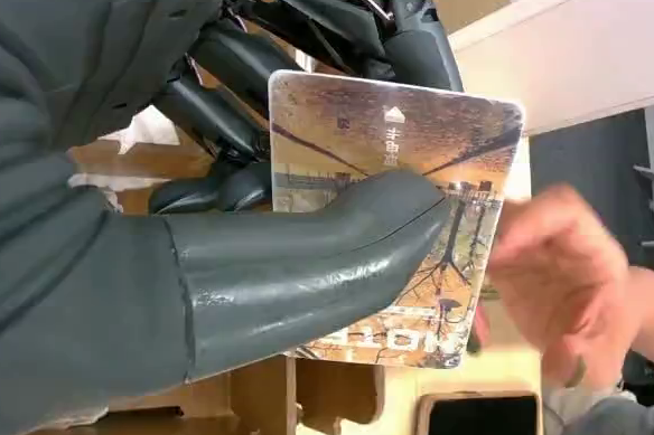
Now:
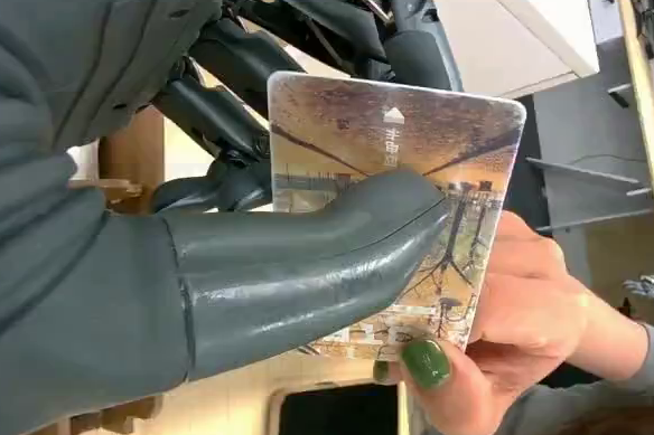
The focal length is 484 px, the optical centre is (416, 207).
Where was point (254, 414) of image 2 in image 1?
[403, 419]
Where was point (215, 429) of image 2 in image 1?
[369, 429]
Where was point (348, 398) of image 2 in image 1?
[490, 410]
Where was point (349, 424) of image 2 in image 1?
out of view
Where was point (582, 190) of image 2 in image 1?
out of view
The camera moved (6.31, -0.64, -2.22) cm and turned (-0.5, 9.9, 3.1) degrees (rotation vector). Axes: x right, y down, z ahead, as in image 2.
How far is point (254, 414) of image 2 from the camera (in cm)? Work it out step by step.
Match in image 1: (403, 419)
Lens distortion: small
With the camera's turn undone = (403, 419) rotated by (0.5, -9.9, -3.1) degrees = (330, 420)
Parallax in x = 330 - 254 = 76 px
Pixels from centre = 330 - 416 = -86 px
Depth = (focal length × move right - pixels from centre × move ahead) / parallax = (484 × 6.31 - (-86) × (-2.22)) / 76 = (3054.04 - 190.92) / 76 = 2863.12 / 76 = 37.7 cm
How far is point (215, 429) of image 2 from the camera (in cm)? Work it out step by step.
Match in image 1: (369, 429)
Lens distortion: small
With the camera's turn undone = (369, 429) rotated by (0.5, -9.9, -3.1) degrees = (295, 435)
Parallax in x = 295 - 215 = 80 px
Pixels from centre = 295 - 416 = -121 px
Depth = (focal length × move right - pixels from centre × move ahead) / parallax = (484 × 6.31 - (-121) × (-2.22)) / 80 = (3054.04 - 268.62) / 80 = 2785.42 / 80 = 34.8 cm
